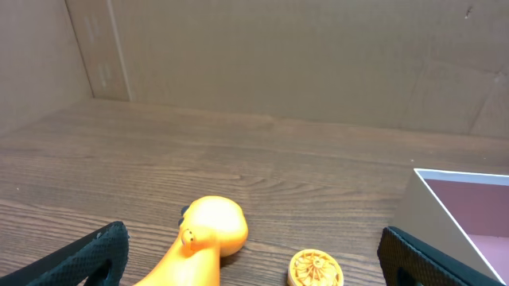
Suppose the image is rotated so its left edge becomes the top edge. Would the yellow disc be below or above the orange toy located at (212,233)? below
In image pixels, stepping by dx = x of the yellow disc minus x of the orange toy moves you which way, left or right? right
